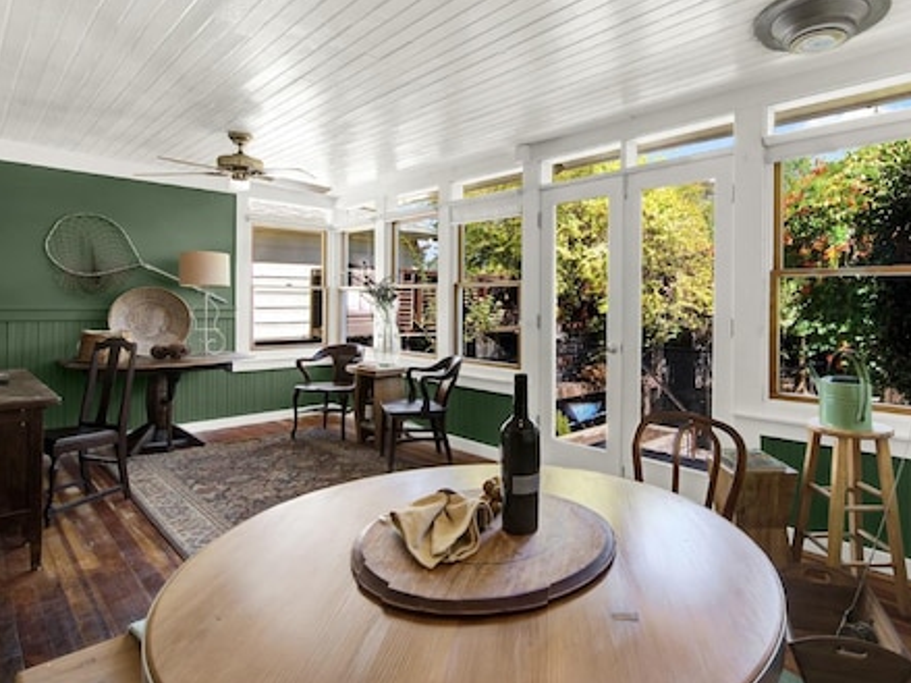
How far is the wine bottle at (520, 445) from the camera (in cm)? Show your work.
Endpoints: (520, 373), (520, 537)
True size ≈ 35.8 cm
Size in the image = 537 - 373 = 164 px
Focal length ≈ 560 px
Depth = focal length · true size / size in the image = 560 · 35.8 / 164 = 122.2 cm
